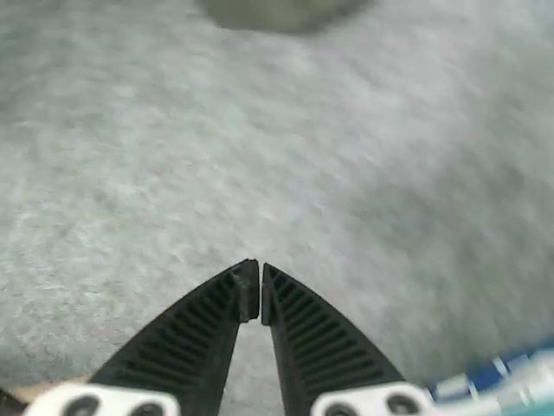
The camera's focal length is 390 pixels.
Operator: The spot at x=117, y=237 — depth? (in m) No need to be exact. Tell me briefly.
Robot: Maybe 0.20 m.
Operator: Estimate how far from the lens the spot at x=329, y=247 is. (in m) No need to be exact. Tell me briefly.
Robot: Somewhere near 0.21 m.
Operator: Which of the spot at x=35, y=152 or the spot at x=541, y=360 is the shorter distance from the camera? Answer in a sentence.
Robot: Pretty sure it's the spot at x=35, y=152.
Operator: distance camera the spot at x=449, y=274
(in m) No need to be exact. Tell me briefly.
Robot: Looks like 0.22 m.
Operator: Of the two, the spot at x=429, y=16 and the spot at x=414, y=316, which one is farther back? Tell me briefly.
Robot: The spot at x=414, y=316.
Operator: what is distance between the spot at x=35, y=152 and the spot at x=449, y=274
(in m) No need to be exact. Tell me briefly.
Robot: roughly 0.22 m
